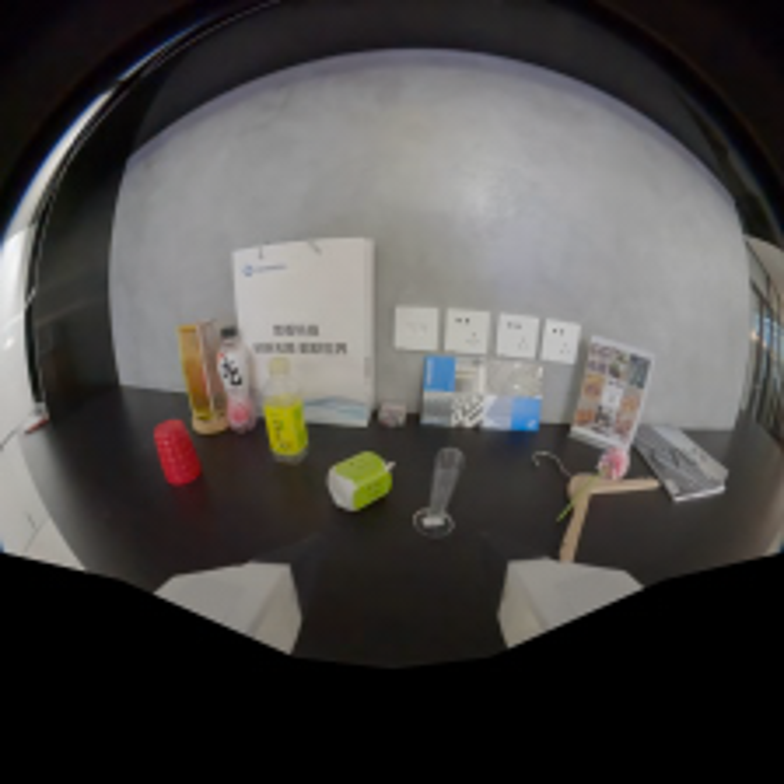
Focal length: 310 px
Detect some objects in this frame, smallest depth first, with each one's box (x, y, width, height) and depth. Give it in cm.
- green tissue pack: [329, 452, 63, 59], 36.5 cm
- red plastic cup: [154, 420, 46, 66], 37.9 cm
- wooden clothes hanger: [532, 452, 130, 112], 39.6 cm
- yellow drink bottle: [262, 357, 46, 109], 43.8 cm
- clear pink drink bottle: [217, 326, 42, 108], 49.4 cm
- blue and white box: [420, 357, 122, 73], 60.1 cm

